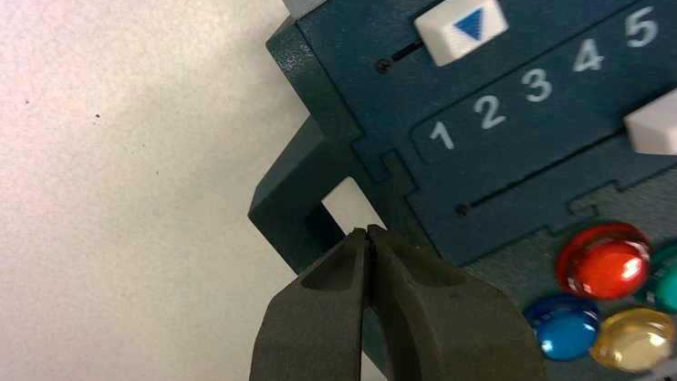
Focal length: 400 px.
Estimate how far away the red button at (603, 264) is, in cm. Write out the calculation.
Real size ≈ 2.8 cm
Endpoints: (603, 224), (603, 299)
Apparent size = 299 − 224 = 75 px
Distance from the camera = focal length × real size ÷ apparent size = 400 × 2.8 ÷ 75 = 14.9 cm
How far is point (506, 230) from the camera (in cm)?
13.7
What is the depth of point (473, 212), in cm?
13.3
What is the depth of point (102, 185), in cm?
21.8
